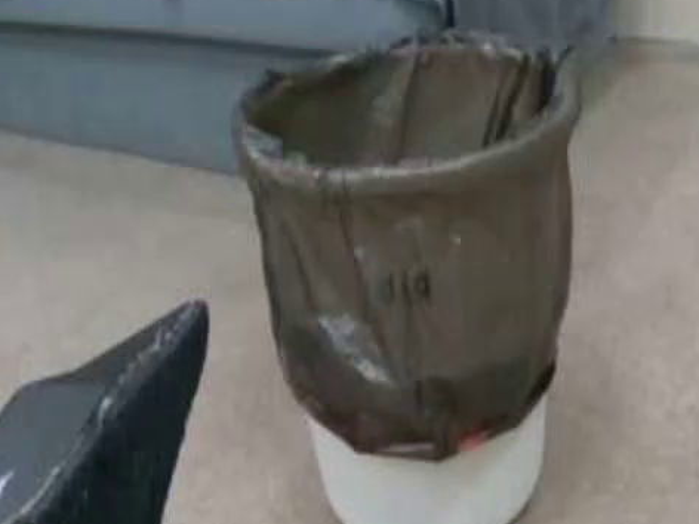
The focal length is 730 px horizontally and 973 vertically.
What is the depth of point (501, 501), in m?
0.55
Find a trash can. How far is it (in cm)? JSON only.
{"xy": [382, 370], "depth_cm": 46.6}
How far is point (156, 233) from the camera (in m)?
1.07
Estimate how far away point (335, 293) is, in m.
0.46
